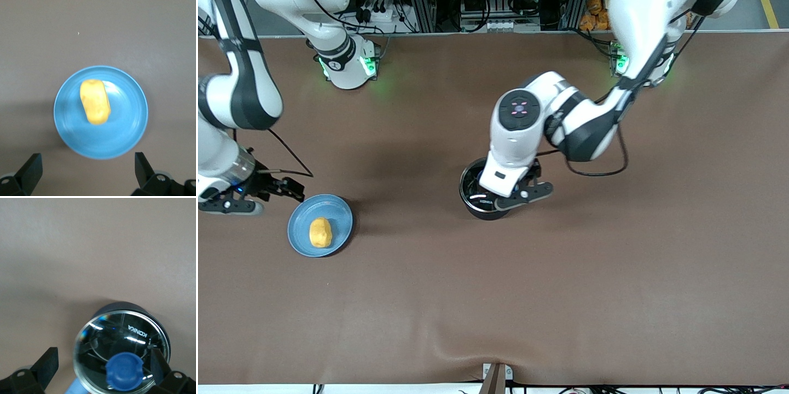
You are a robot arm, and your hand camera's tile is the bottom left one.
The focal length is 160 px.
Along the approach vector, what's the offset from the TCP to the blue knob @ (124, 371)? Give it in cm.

6.6

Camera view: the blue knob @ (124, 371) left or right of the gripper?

right

